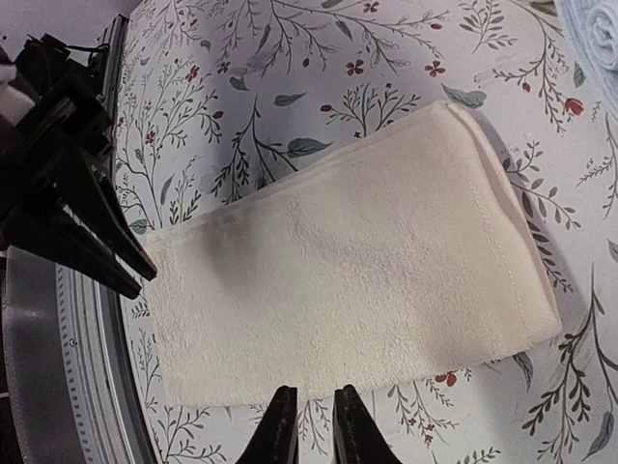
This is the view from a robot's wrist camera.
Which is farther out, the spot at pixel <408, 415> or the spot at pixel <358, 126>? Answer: the spot at pixel <358, 126>
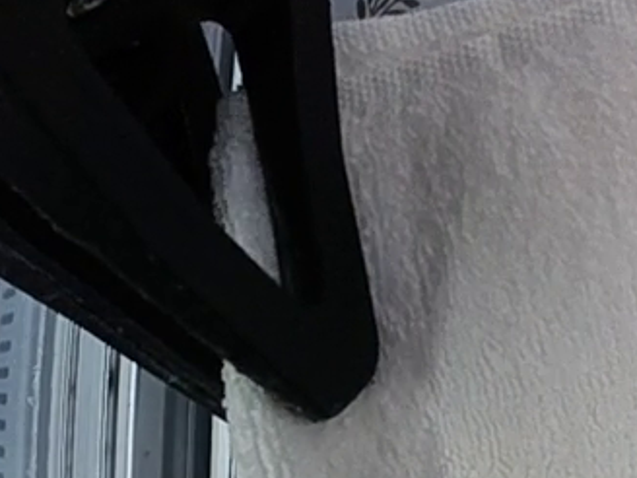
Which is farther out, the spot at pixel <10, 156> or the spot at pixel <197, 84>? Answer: the spot at pixel <197, 84>
